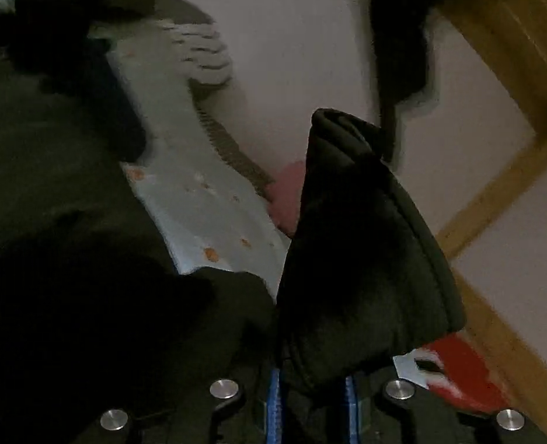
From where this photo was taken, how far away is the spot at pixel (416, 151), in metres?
1.088 metres.
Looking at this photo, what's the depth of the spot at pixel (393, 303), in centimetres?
9.9 centimetres.
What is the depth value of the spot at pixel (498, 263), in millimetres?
831 millimetres.
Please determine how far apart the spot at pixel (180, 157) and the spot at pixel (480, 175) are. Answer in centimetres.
99.0 centimetres.
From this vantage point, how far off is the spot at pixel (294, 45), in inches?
41.4 inches.
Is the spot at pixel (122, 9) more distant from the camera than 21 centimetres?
Yes.
